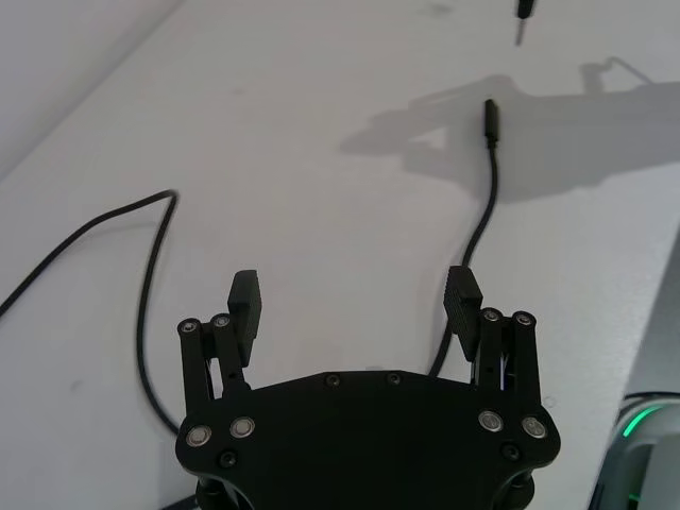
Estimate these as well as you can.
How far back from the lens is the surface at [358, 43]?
47.5 centimetres, roughly.
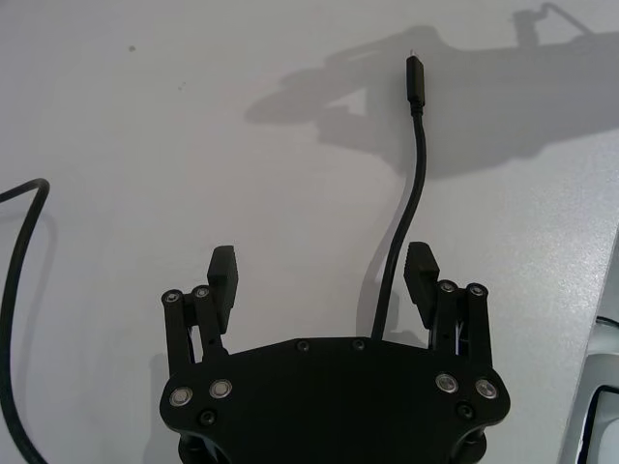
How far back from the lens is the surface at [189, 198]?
28.1 centimetres, roughly.
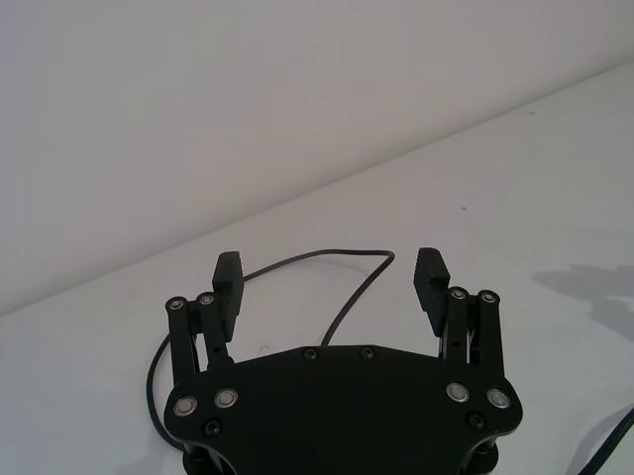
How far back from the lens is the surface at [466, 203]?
52.3 centimetres, roughly.
